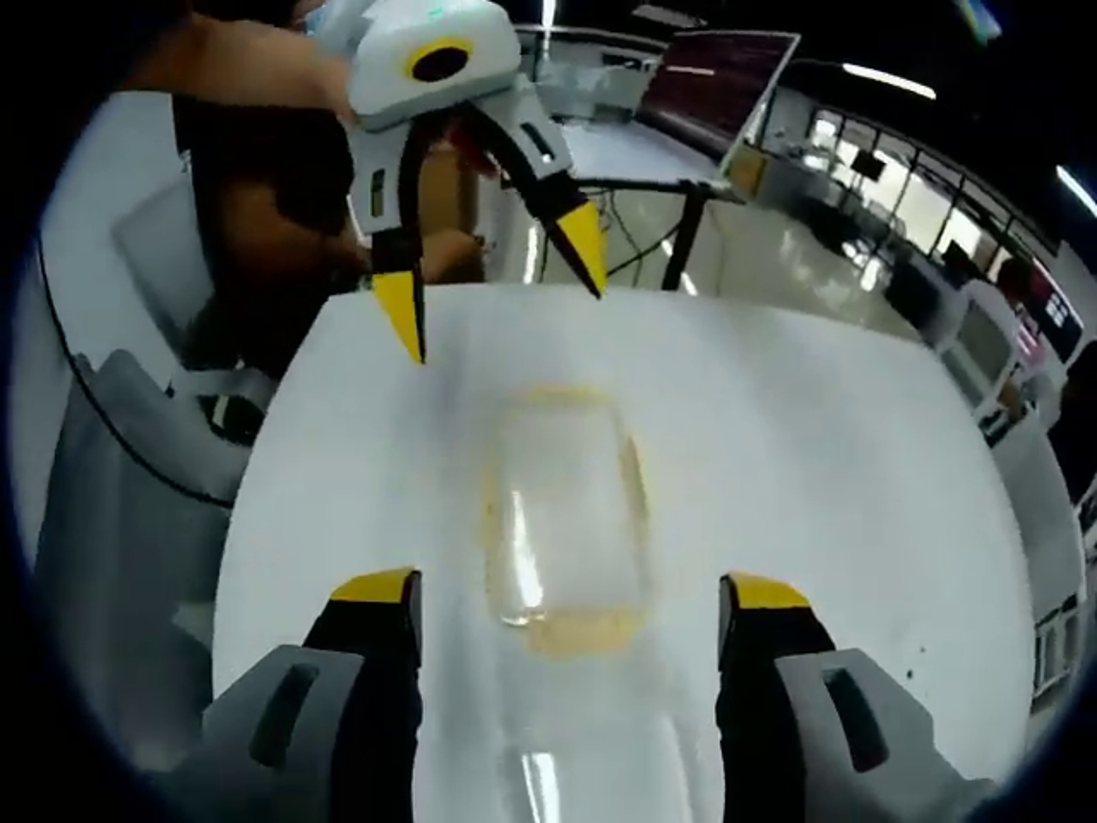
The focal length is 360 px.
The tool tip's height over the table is 97 mm.
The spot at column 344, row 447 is 0 mm above the table.
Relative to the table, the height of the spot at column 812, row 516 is 0 mm.
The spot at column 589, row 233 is 158 mm above the table.
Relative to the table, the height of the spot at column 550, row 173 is 184 mm.
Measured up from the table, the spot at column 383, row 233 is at 165 mm.
